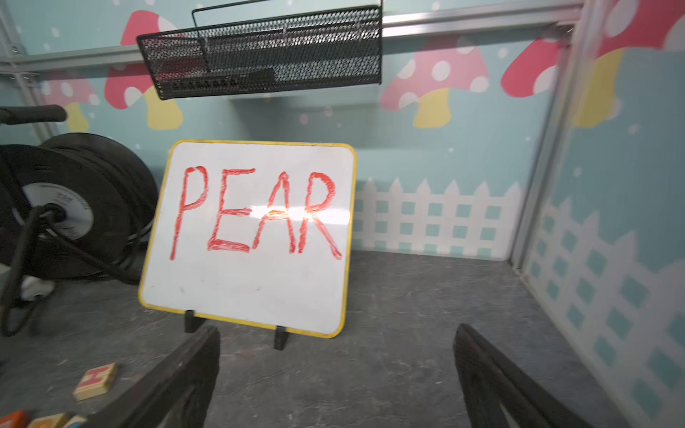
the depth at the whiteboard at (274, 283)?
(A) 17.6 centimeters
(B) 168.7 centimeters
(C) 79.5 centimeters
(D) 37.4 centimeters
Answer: (D) 37.4 centimeters
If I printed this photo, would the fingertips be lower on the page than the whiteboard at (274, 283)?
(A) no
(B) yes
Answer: (B) yes
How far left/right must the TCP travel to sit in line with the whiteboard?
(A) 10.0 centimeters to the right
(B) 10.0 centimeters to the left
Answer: (B) 10.0 centimeters to the left
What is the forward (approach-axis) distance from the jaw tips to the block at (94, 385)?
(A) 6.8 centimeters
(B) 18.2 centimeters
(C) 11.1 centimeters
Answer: (C) 11.1 centimeters
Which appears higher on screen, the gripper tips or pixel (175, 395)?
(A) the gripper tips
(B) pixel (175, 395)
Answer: (A) the gripper tips
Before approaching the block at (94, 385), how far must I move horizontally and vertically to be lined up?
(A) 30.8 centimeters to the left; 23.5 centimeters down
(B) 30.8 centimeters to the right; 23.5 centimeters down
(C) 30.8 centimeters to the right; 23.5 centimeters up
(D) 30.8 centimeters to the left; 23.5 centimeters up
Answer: (A) 30.8 centimeters to the left; 23.5 centimeters down
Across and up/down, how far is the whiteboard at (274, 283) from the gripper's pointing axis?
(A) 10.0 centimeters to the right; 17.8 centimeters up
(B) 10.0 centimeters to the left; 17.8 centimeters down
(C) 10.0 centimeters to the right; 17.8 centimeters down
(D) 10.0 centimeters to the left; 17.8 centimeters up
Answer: (B) 10.0 centimeters to the left; 17.8 centimeters down
